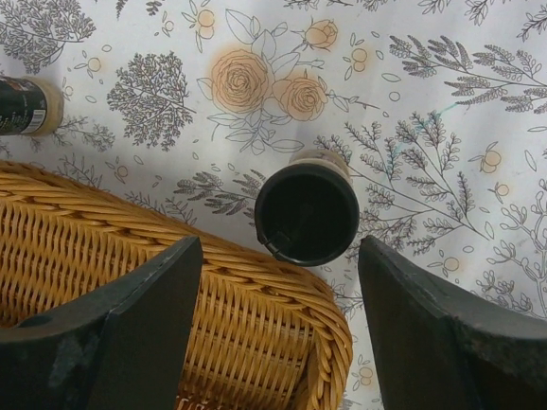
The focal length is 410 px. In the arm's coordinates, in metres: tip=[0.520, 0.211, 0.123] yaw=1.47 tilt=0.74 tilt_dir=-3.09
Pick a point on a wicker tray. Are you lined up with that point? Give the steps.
Wicker tray: at (1, 238)
Going straight down, the gripper lands at: (282, 231)
Error right in the image: about -0.216 m
Error up in the image: about -0.035 m
Image right, in the arm's axes = (cos(yaw), sin(yaw)) = (cos(1.47), sin(1.47)) = (0.101, 0.995)
Image up, in the arm's axes = (-sin(yaw), cos(yaw)) = (-0.995, 0.101)
Move = error right * image right + error up * image up = -0.216 * (0.101, 0.995) + (-0.035) * (-0.995, 0.101) = (0.013, -0.218) m
New position = tip + move = (0.520, 0.211) + (0.013, -0.218) = (0.533, -0.007) m
Distance to move = sqrt(0.013^2 + (-0.218)^2) = 0.218 m
Lined up (within 0.02 m)? 0.218 >= 0.02, so no
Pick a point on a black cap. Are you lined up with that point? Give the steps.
Black cap: at (305, 207)
Going straight down, the gripper lands at: (282, 231)
Error right in the image: about 0.009 m
Error up in the image: about 0.010 m
Image right, in the arm's axes = (cos(yaw), sin(yaw)) = (cos(1.47), sin(1.47)) = (0.101, 0.995)
Image up, in the arm's axes = (-sin(yaw), cos(yaw)) = (-0.995, 0.101)
Move = error right * image right + error up * image up = 0.009 * (0.101, 0.995) + 0.010 * (-0.995, 0.101) = (-0.009, 0.010) m
New position = tip + move = (0.520, 0.211) + (-0.009, 0.010) = (0.511, 0.221) m
Distance to move = sqrt((-0.009)^2 + 0.010^2) = 0.013 m
Lined up (within 0.02 m)? 0.013 < 0.02, so yes
